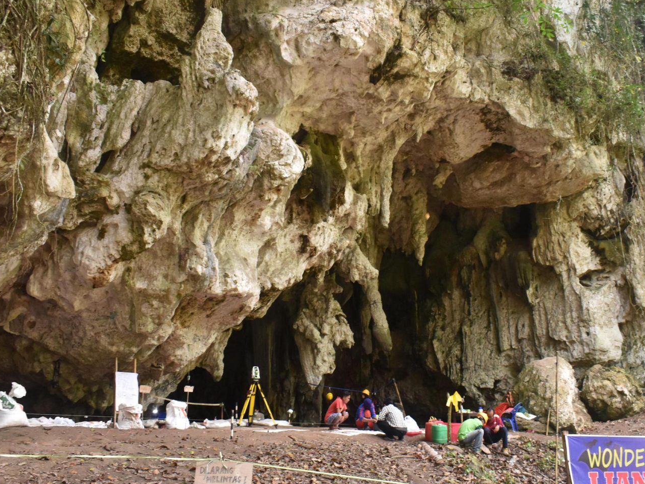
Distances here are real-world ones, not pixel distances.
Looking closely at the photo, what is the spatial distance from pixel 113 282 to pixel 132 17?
3.93 meters

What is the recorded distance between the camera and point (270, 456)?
7081 mm

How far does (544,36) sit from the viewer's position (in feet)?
39.1

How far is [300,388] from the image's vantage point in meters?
14.9

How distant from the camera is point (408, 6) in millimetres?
9678

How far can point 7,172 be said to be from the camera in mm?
6222

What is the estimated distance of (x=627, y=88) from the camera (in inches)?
502

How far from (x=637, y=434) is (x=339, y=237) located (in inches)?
251

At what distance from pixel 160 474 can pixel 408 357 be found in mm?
11723

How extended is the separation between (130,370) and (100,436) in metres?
3.16

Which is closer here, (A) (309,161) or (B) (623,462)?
(B) (623,462)

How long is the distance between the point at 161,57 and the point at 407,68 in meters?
3.88

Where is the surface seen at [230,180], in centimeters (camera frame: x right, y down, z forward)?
(-131, -88, 878)

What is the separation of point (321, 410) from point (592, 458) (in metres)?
9.91

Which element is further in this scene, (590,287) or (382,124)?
(590,287)

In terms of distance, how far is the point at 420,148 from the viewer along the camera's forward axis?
13.2m

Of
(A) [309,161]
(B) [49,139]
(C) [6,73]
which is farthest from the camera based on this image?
(A) [309,161]

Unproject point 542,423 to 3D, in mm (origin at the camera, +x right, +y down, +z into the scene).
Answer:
(4285, 3538, 11668)

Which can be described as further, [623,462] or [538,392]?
[538,392]

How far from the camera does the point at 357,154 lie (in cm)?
1168

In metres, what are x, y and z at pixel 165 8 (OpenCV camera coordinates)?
(-2.40, -3.56, 9.38)

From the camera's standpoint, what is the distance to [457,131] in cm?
1205

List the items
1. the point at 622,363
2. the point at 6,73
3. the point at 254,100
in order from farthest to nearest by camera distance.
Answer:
the point at 622,363, the point at 254,100, the point at 6,73
